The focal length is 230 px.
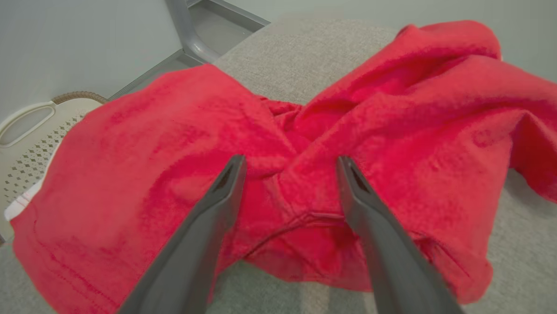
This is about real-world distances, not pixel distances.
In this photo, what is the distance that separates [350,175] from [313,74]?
0.127 m

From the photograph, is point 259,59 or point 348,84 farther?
point 259,59

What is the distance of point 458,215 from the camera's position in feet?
0.316

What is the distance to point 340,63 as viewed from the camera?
19.6 centimetres

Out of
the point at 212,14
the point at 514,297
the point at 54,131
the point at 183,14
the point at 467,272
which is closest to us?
the point at 467,272

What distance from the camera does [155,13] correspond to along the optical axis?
0.472m

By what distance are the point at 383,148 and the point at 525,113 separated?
7.7 centimetres

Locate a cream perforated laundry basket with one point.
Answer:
(27, 138)

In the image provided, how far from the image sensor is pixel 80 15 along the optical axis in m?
0.363

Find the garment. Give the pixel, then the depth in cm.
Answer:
(382,143), 11.0 cm

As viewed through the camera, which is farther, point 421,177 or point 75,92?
point 75,92

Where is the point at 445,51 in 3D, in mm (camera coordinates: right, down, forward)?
(90, -56, 114)

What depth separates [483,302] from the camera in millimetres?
112

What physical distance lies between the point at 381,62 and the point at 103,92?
579 mm

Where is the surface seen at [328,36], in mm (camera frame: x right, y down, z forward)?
(51, -123, 224)

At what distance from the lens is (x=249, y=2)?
66.2 cm

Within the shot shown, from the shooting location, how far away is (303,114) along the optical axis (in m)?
0.134

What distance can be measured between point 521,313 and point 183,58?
731 millimetres

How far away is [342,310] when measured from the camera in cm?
11.2
